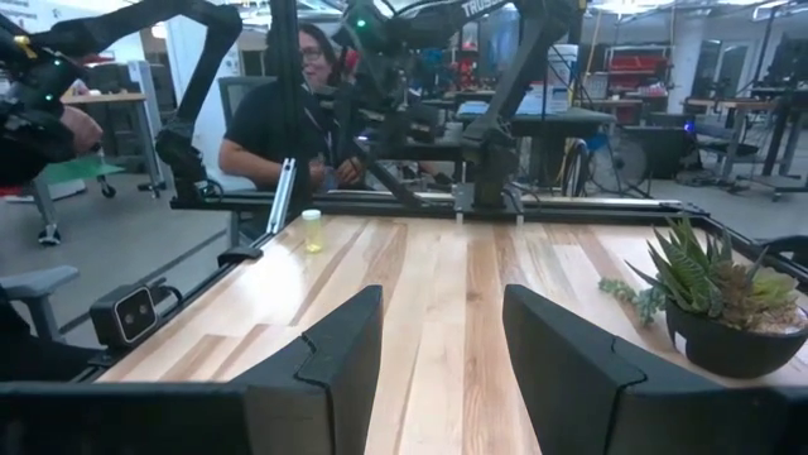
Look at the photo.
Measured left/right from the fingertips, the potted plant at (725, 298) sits 25 cm right.
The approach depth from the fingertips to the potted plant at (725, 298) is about 20 cm.
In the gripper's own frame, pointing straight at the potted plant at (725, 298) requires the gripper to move down.
